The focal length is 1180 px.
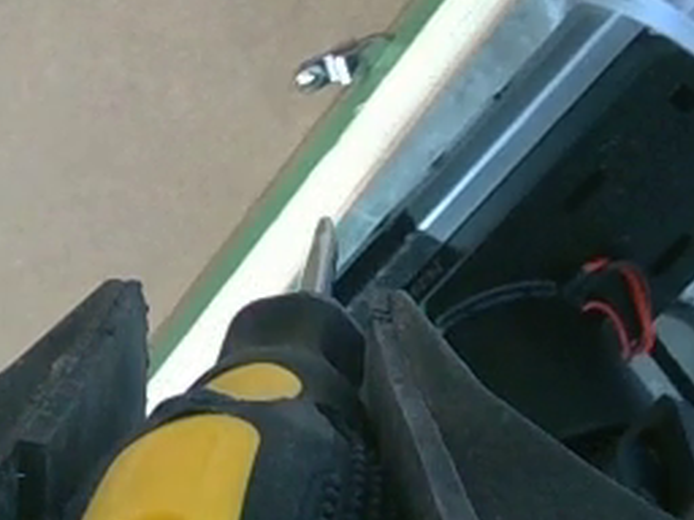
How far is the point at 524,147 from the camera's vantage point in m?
0.31

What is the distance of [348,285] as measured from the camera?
32.5 centimetres

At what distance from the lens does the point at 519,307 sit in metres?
0.31

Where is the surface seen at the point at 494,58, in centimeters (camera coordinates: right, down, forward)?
(3.7, -5.1, 29.4)

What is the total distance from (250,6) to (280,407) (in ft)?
0.56

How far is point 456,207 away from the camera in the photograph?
319 mm

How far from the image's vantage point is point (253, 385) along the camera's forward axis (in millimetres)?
106

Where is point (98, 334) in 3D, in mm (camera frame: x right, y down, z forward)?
(-26, 8, 123)

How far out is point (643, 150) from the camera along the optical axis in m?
0.32

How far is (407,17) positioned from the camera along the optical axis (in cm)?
26.7

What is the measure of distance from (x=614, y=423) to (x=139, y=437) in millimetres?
194

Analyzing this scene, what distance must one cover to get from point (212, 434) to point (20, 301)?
19.8cm

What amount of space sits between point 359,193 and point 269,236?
2.4 cm

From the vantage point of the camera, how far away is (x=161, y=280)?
289 millimetres

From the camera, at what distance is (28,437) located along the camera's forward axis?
0.298 ft

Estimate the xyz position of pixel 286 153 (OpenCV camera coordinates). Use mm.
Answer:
(-15, -26, 279)
